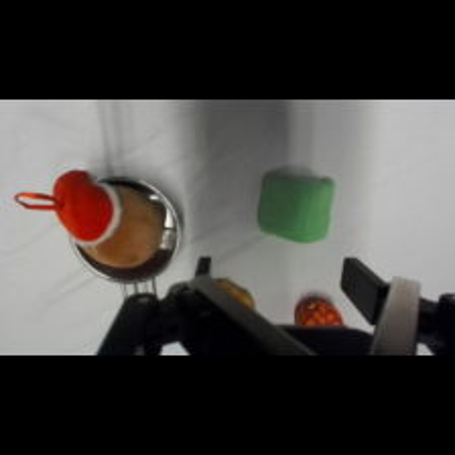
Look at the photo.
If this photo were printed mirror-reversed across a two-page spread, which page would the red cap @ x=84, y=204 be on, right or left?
Right.
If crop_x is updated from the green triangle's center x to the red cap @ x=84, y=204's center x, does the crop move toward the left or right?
Left.
